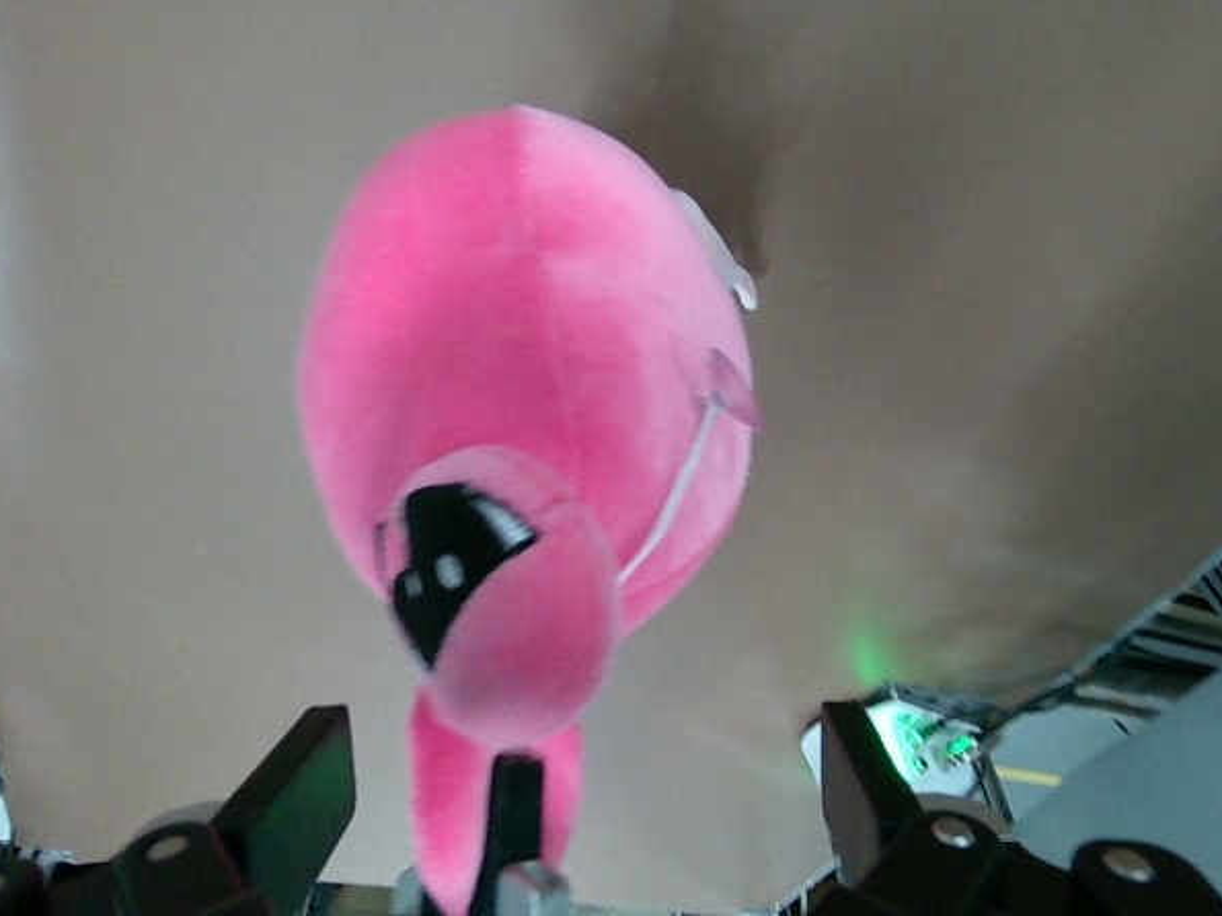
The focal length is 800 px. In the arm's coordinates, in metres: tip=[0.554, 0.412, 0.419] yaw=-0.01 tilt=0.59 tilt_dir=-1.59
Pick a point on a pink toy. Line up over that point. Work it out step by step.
Pink toy: at (526, 356)
Spot straight below the gripper: (604, 353)
Offset right in the image ≈ -0.026 m
Offset up in the image ≈ 0.000 m
Image right, in the arm's axes = (cos(yaw), sin(yaw)) = (cos(-0.01), sin(-0.01)) = (1.000, -0.010)
Image up, in the arm's axes = (-sin(yaw), cos(yaw)) = (0.010, 1.000)
Move = offset right × image right + offset up × image up = -0.026 × (1.000, -0.010) + 0.000 × (0.010, 1.000) = (-0.026, 0.000) m
Goal = tip + move = (0.554, 0.412) + (-0.026, 0.000) = (0.528, 0.412) m
Distance to move = √((-0.026)² + 0.000²) = 0.026 m
Lined up to begin with (within 0.02 m)? 0.026 ≥ 0.02, so no
